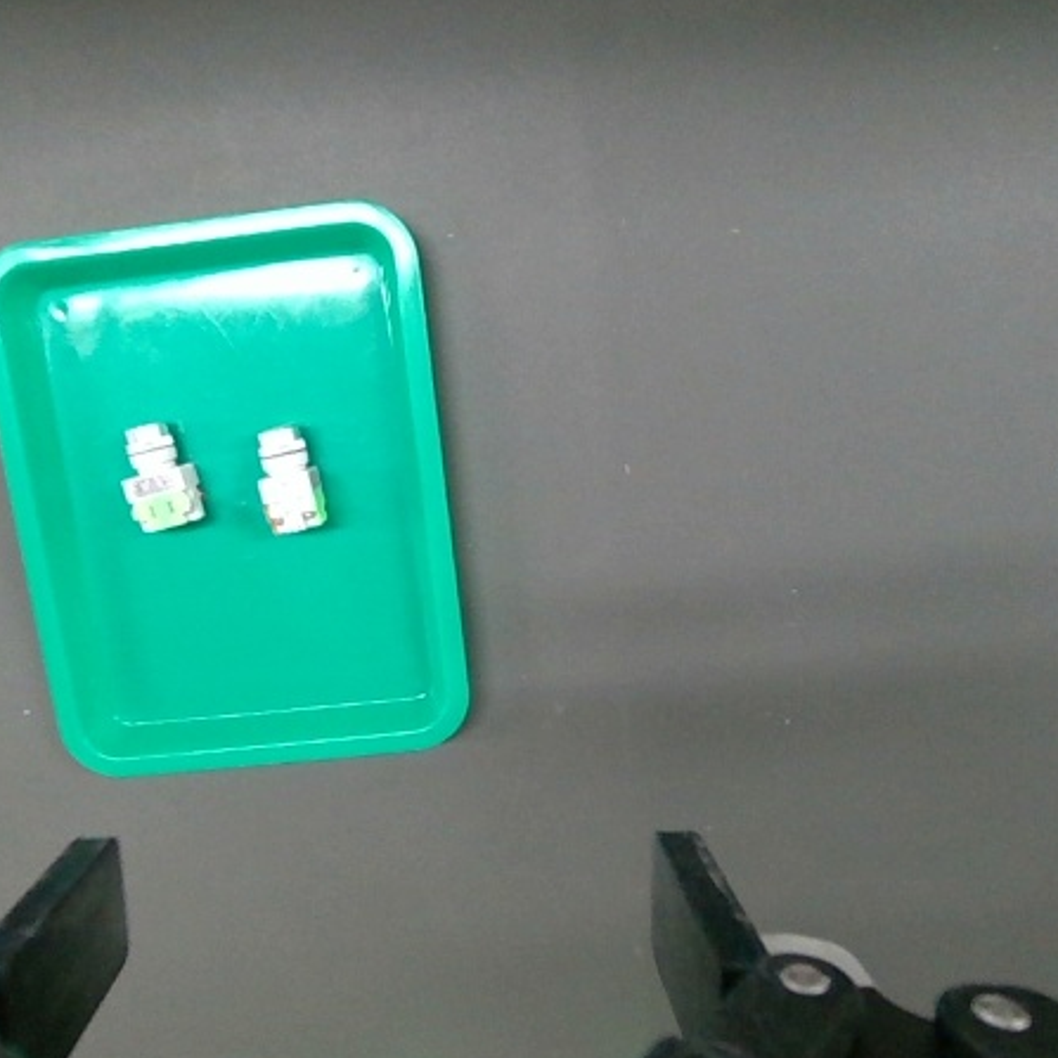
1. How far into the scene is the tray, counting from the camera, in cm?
~59.8 cm.
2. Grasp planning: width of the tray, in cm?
~26.4 cm.
